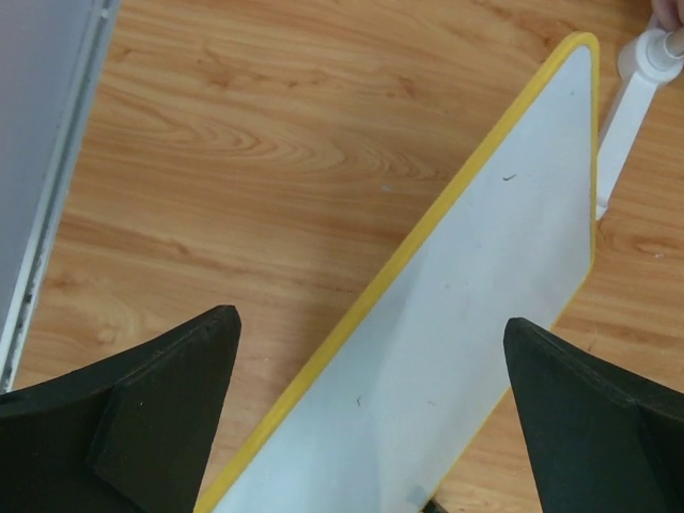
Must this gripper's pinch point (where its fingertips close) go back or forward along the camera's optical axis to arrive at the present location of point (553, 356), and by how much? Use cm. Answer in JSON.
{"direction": "back", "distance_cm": 4.5}

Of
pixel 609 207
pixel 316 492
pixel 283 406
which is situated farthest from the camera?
pixel 609 207

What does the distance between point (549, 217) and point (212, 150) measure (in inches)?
12.22

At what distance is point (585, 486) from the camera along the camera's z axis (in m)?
0.087

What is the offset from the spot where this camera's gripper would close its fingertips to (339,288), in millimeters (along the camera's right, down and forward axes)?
(-11, 10, 288)

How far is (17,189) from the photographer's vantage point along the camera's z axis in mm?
431

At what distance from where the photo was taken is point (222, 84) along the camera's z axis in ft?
1.483

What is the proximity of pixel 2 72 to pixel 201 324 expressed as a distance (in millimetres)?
401

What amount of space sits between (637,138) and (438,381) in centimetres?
36.9

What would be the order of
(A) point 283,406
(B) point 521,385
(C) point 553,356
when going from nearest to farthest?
(C) point 553,356 < (B) point 521,385 < (A) point 283,406

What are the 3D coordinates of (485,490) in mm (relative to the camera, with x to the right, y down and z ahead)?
(136, 221, 423)

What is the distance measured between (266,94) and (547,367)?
1.344 ft

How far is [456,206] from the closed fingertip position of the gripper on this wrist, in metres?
0.078

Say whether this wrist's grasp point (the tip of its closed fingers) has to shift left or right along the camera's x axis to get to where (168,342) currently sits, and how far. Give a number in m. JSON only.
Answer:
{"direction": "left", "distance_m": 0.049}

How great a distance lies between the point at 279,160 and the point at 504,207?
10.47 inches

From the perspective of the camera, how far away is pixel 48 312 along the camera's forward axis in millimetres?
426

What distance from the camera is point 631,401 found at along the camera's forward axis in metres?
0.075

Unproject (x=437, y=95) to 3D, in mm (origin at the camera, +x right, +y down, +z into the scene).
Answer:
(97, -162, 459)

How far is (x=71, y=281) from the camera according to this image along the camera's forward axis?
0.429 meters

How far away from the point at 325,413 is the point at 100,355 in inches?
11.94

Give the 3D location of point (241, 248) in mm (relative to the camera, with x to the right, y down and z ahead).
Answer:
(-93, -7, 437)

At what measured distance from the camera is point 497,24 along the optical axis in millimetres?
470

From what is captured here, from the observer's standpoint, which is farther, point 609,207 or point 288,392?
point 609,207

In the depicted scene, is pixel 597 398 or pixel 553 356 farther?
pixel 553 356

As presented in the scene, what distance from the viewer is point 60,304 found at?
427 mm

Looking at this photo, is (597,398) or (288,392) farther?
(288,392)

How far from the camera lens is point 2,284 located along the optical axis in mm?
434
